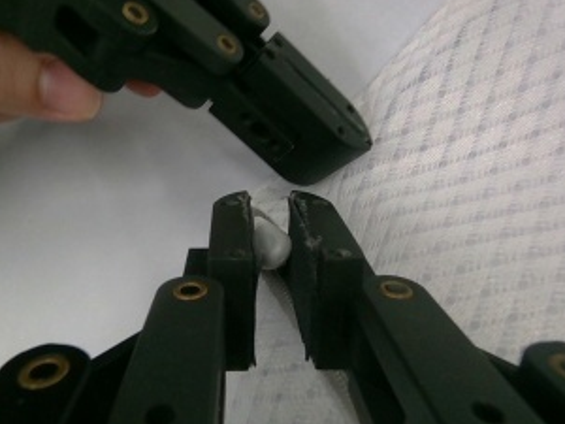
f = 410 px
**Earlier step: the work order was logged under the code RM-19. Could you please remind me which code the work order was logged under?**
RM-19

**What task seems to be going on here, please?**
Gripping part of a whitish material

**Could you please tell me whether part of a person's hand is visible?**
Yes, some fingers are visible.

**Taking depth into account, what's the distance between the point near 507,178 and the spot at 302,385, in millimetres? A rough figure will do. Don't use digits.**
seventy-eight millimetres

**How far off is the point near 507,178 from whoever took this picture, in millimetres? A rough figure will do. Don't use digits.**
one hundred thirteen millimetres

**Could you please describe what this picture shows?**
A black gripper pinches a small whitish item beside a white patterned fabric, while a hand at the upper left is next to another black jointed device.

